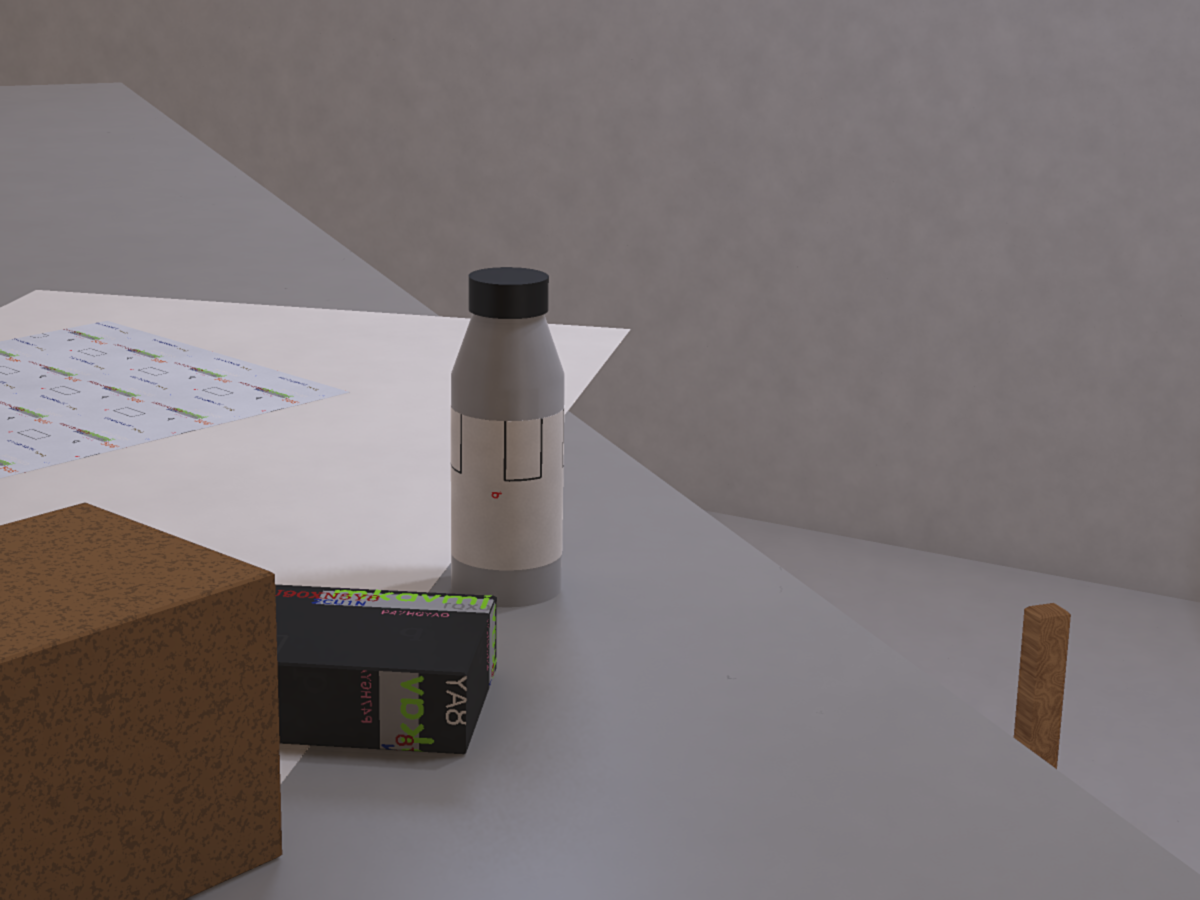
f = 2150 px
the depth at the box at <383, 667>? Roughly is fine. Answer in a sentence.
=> The box at <383, 667> has a depth from the camera of 69 cm.
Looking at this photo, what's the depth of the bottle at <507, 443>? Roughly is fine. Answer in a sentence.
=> Relative to the camera, the bottle at <507, 443> sits at a depth of 80 cm.
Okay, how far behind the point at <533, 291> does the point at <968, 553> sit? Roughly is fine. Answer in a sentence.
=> Behind the point at <533, 291>, at a greater camera distance, sits the point at <968, 553>, by 272 cm.
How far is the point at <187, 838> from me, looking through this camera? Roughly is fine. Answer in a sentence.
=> From the lens, the point at <187, 838> is about 60 cm away.
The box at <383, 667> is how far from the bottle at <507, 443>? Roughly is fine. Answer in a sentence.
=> The distance of the bottle at <507, 443> from the box at <383, 667> is about 14 cm.
